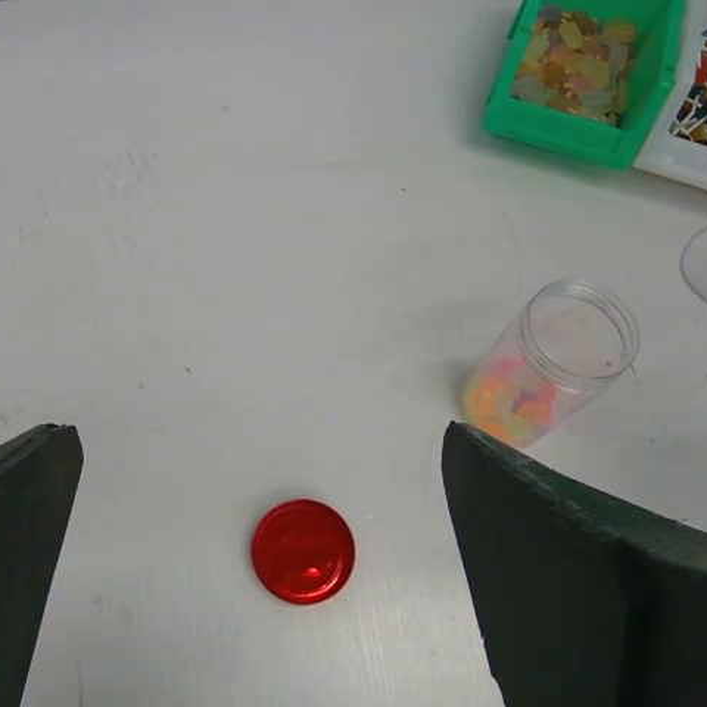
For this image, determine the depth of the red lid.

40.4 cm

How wide is the red lid, for grasping purposes?

6.5 cm

